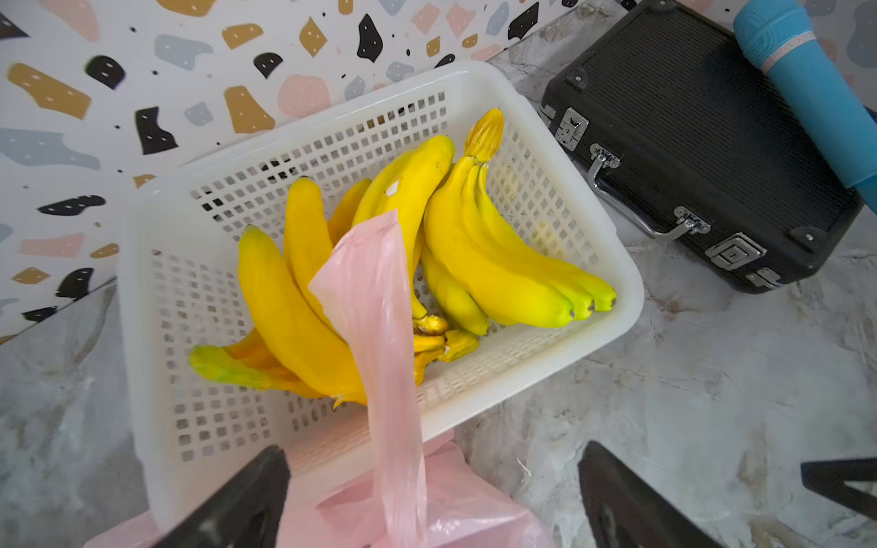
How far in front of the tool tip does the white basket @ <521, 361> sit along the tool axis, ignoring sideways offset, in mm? 105mm
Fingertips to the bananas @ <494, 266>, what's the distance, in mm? 142mm
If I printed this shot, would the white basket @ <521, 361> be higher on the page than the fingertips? yes
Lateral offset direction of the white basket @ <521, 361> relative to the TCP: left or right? right
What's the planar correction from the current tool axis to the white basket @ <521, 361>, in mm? 61mm right / 52mm down
